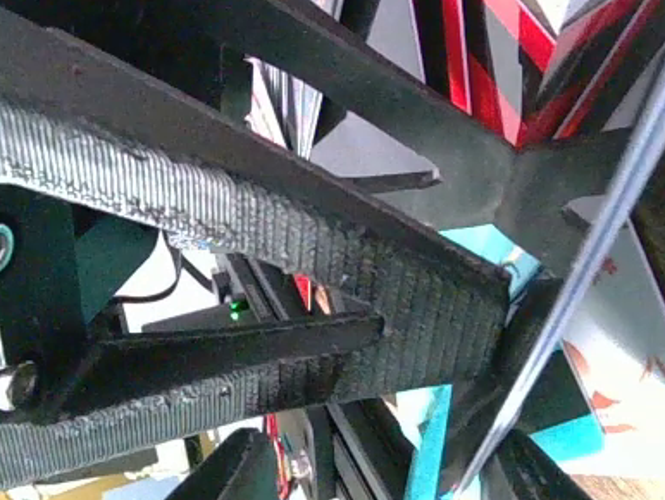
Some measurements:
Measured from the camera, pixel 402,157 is 6 in away.
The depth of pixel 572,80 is 4 in.
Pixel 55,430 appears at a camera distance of 4 in.
